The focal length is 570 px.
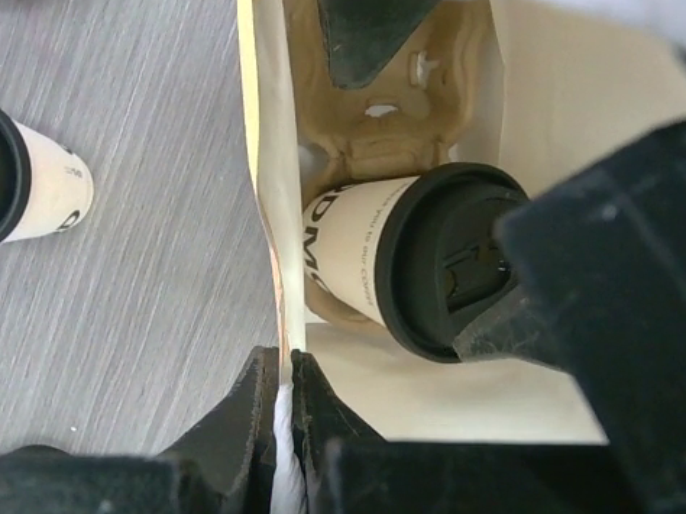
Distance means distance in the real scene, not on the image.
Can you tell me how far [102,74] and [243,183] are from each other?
5.07 inches

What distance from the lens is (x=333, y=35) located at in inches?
5.75

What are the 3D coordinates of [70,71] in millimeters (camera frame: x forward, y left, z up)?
(398, 195, 133)

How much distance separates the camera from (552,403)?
241mm

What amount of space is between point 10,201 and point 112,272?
11.4 cm

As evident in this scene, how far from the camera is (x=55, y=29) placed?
397 millimetres

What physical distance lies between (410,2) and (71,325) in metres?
0.36

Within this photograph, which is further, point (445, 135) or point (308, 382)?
point (445, 135)

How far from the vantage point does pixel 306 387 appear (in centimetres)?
11.1

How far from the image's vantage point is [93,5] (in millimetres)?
396

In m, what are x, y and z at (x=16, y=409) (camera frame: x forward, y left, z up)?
(0.407, 0.249, -0.116)

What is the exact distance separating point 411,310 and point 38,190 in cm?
22.5

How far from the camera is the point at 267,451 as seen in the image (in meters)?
0.08

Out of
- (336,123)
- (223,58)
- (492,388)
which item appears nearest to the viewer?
(492,388)

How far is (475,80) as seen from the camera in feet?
1.03

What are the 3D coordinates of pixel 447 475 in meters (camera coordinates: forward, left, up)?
(0.033, -0.006, -0.013)

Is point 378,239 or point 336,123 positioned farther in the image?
point 336,123

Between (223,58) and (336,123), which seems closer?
(336,123)

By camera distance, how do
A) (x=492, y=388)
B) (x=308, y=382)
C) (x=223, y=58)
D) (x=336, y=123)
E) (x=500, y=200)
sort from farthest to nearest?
(x=223, y=58) > (x=336, y=123) > (x=492, y=388) > (x=500, y=200) > (x=308, y=382)

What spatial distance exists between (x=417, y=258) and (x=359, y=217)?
1.78 inches

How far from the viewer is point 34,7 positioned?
0.40 m

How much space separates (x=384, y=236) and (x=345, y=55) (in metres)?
0.09

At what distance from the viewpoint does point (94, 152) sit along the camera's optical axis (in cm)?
39.9
